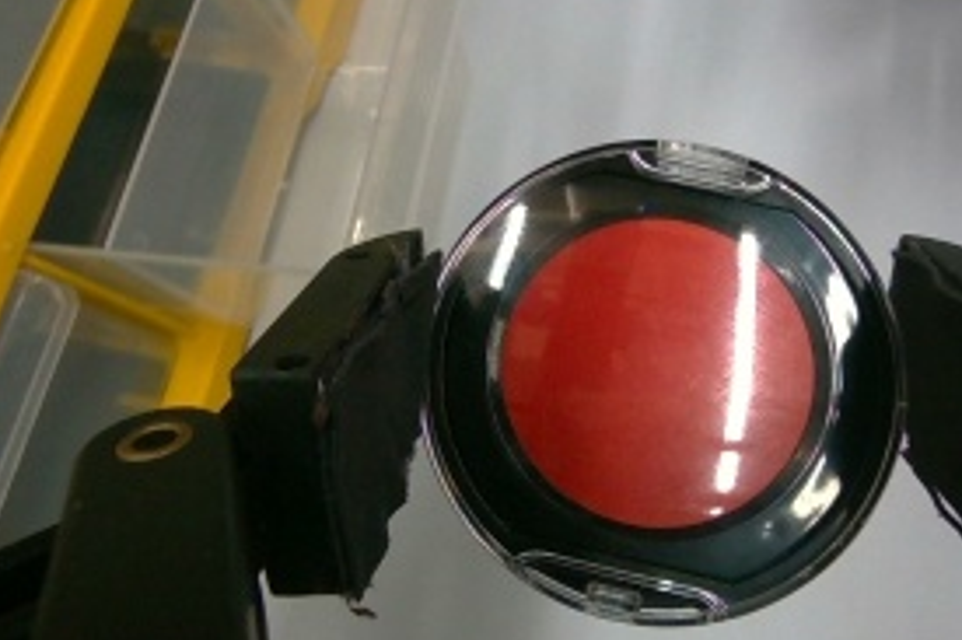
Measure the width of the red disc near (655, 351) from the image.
37 mm wide.

